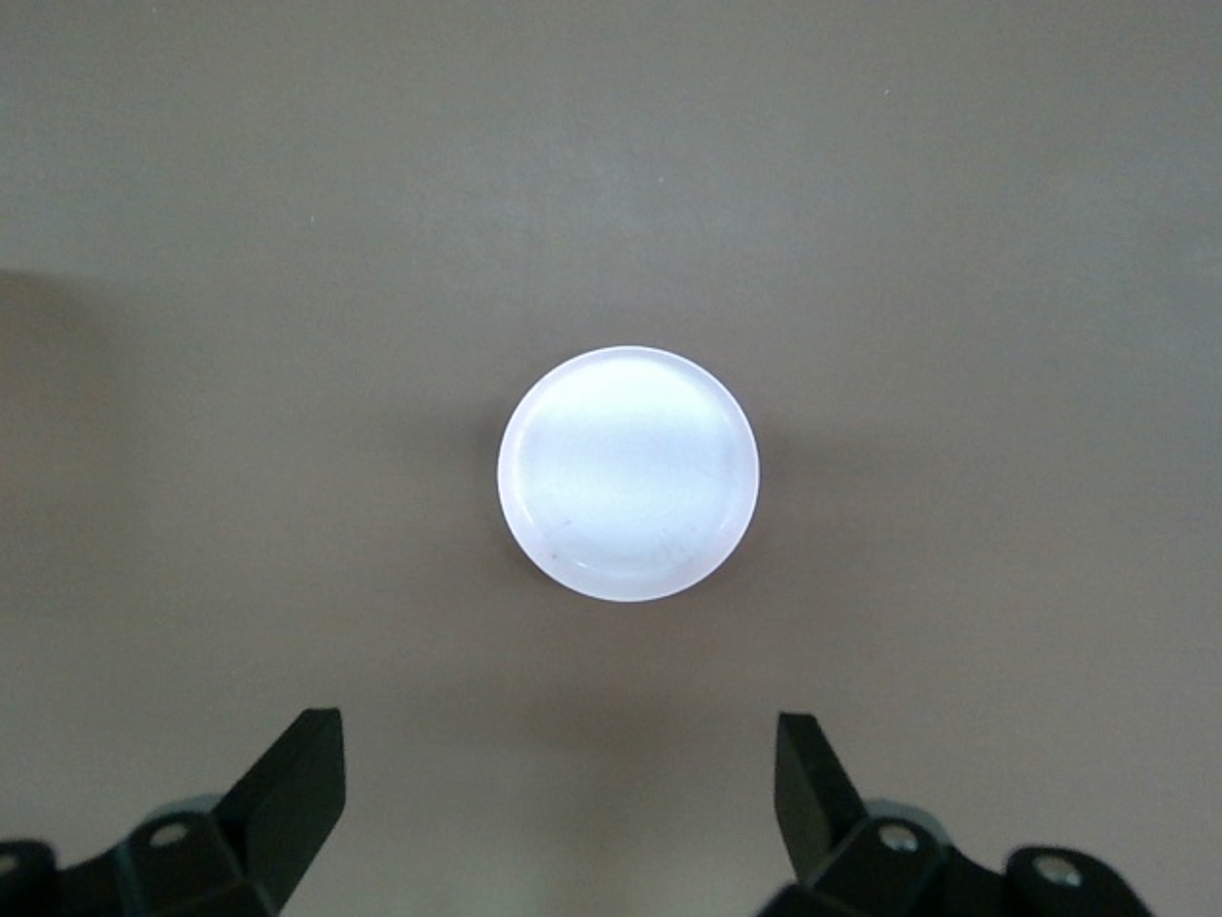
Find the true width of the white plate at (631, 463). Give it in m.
I'd say 0.183 m.
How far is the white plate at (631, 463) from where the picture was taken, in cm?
53.7 cm from the camera.
